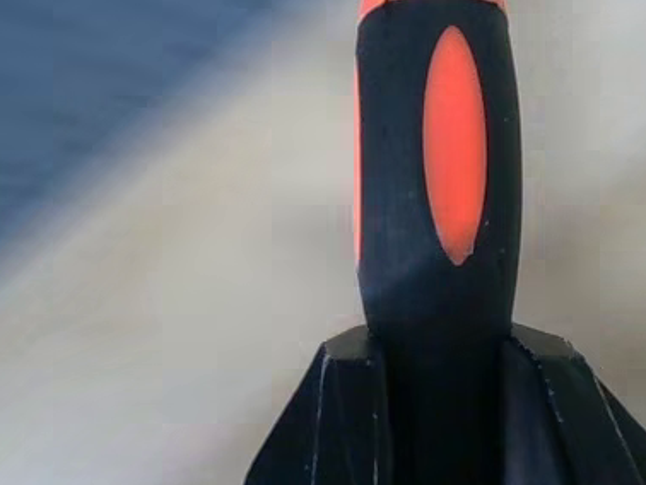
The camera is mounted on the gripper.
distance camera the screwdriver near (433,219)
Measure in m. 0.086 meters
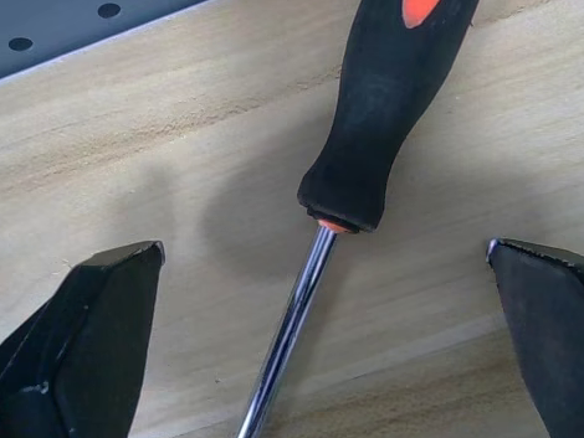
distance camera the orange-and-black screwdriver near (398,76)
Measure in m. 0.099 meters
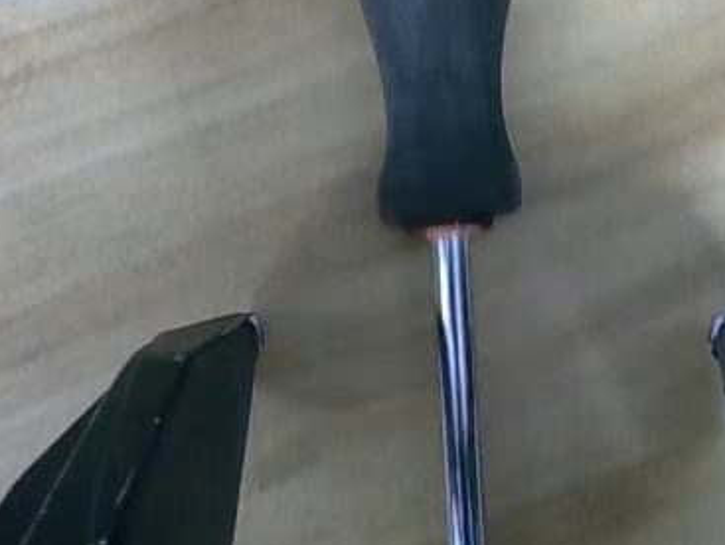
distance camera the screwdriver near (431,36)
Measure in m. 0.094 meters
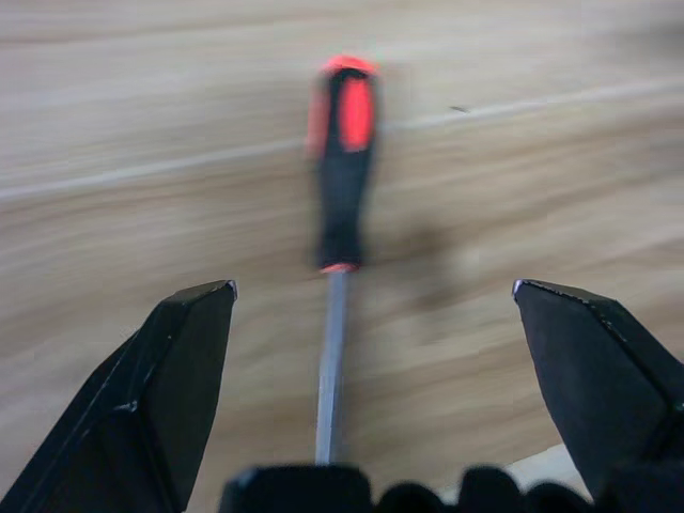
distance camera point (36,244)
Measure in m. 0.149 meters
